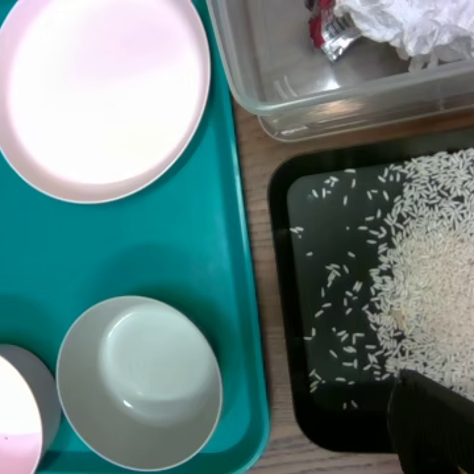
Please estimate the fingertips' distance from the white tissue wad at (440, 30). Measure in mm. 229 millimetres.
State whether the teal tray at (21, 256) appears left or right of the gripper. My answer: left.
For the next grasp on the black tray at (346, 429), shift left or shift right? The answer is right.
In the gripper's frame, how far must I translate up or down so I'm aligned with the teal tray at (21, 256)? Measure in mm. The up/down offset of the teal tray at (21, 256) from the tool axis, in the gripper frame, is 97 millimetres down.
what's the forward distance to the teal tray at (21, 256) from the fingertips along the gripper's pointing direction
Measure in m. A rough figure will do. 0.25 metres forward.
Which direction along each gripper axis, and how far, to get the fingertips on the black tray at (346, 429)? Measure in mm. Shift 113 millimetres right, 175 millimetres down and 142 millimetres forward.
